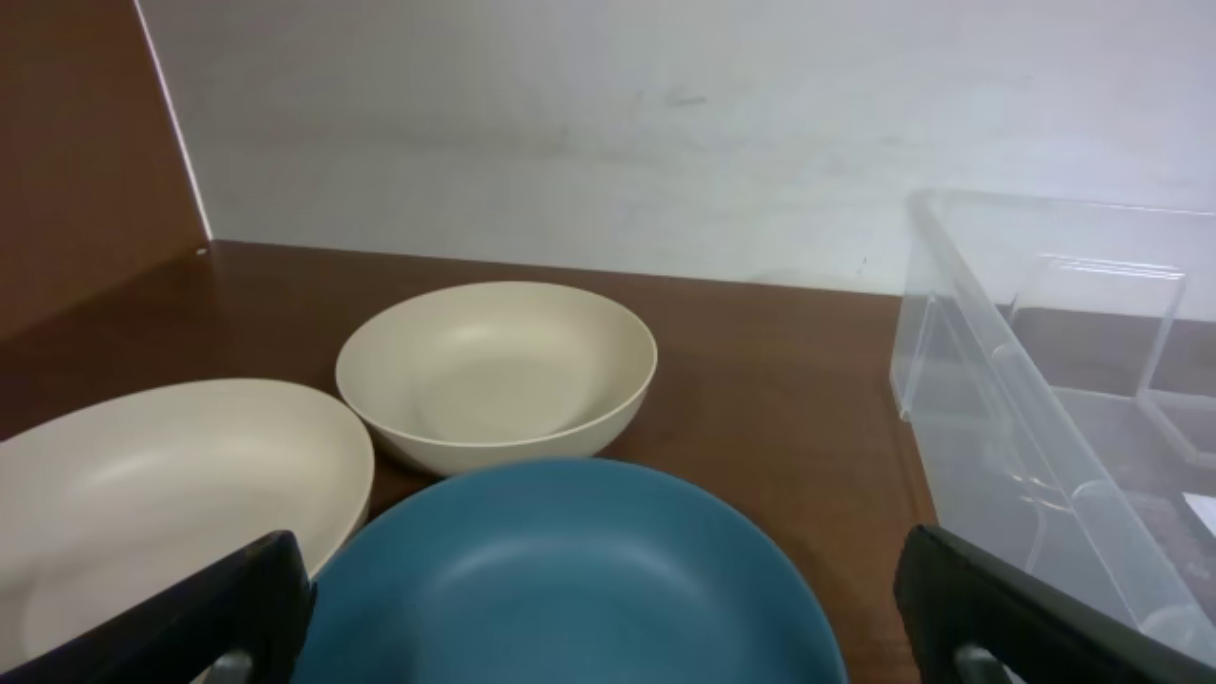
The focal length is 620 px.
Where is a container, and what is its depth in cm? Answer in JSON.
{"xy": [1066, 453], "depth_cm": 18.2}
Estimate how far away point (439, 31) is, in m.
0.550
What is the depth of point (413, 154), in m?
0.611
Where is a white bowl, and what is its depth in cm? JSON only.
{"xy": [496, 373], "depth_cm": 45.6}
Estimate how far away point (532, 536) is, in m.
0.298
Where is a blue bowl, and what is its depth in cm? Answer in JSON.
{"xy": [559, 570], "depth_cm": 29.3}
